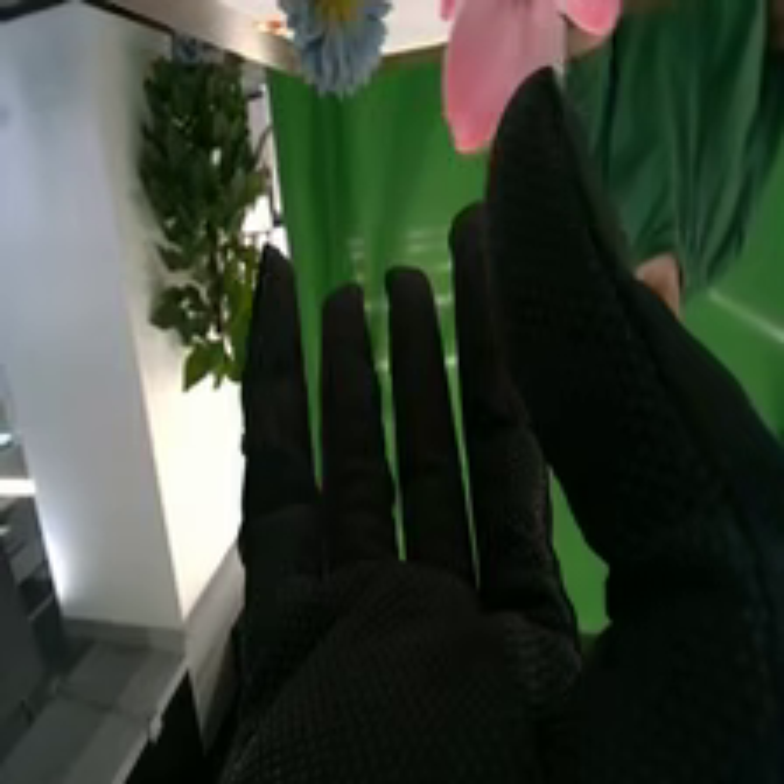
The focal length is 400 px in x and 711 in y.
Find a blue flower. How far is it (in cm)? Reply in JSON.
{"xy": [337, 43], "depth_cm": 13.2}
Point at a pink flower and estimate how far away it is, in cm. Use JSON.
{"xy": [495, 47], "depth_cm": 15.6}
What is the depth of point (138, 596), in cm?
257.8
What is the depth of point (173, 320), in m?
2.492
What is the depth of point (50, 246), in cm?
223.8
